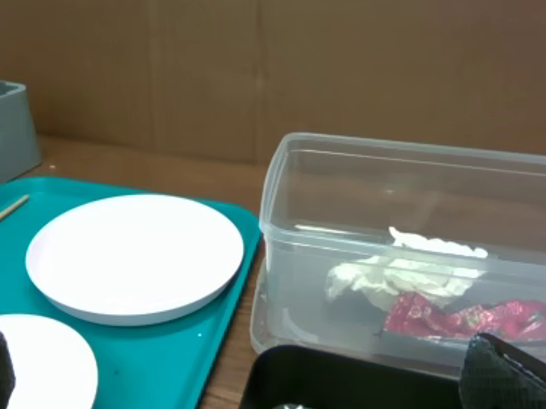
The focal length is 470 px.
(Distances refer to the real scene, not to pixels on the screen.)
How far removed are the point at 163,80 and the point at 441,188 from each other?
376mm

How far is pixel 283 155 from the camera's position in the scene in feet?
1.344

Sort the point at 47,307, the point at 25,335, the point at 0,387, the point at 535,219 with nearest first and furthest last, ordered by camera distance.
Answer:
the point at 0,387, the point at 25,335, the point at 47,307, the point at 535,219

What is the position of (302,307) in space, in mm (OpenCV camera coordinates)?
(19, 69, 324)

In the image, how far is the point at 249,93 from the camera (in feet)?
1.985

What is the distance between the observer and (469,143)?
580 millimetres

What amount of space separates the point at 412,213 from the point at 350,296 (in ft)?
0.633

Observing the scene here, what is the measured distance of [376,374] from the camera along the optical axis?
288 mm

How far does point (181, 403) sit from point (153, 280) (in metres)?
0.124

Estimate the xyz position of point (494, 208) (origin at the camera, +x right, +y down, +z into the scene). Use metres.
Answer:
(0.207, 0.004, 0.462)

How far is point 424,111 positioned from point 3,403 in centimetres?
55.6

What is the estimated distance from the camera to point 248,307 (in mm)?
386

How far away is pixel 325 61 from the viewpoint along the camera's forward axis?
22.36 inches

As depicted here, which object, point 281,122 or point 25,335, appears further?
point 281,122

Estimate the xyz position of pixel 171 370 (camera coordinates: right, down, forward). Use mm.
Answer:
(-70, 113, 321)

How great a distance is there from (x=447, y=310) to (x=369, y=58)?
1.135ft

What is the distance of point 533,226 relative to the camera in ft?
1.517

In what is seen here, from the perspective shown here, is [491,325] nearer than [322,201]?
Yes

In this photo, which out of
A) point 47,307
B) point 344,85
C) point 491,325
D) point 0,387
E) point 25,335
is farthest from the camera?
point 344,85

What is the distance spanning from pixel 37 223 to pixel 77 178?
120mm

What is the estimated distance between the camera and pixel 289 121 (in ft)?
2.006

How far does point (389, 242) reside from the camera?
18.65 inches

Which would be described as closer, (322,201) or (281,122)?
(322,201)
